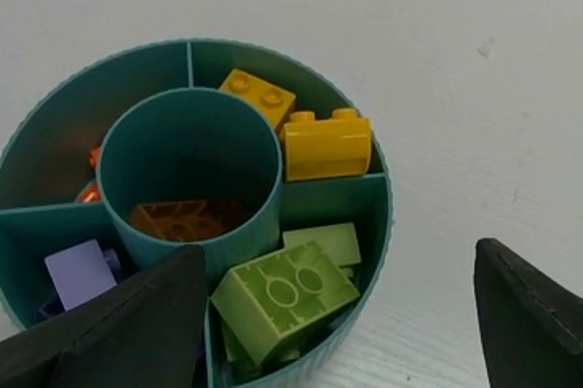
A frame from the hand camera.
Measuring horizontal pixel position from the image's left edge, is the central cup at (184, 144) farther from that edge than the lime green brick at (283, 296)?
No

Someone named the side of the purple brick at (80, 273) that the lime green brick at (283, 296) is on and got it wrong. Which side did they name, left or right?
Left

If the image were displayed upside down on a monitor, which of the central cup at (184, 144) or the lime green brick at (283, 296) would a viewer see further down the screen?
The central cup

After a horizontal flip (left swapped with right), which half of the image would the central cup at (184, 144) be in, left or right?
Right

